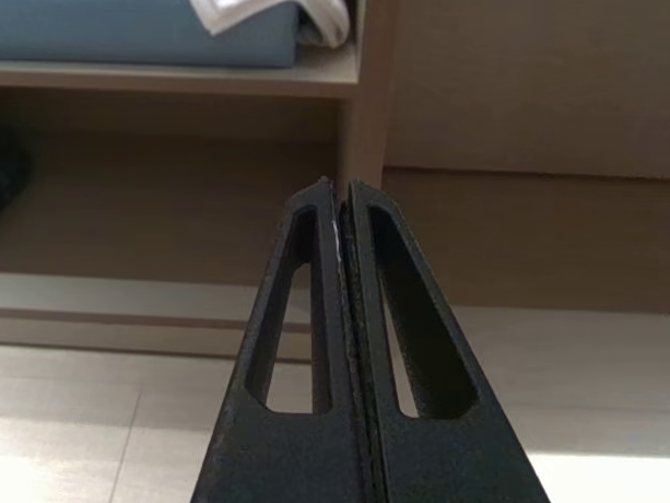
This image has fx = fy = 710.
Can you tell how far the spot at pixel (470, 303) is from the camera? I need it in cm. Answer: 113.7 cm
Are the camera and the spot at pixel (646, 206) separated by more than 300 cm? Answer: no
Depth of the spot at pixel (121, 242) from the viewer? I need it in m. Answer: 1.087 m
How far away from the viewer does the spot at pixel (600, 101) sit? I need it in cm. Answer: 133.5 cm
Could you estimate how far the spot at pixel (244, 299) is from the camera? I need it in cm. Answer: 99.8 cm
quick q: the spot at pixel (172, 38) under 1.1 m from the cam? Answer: yes
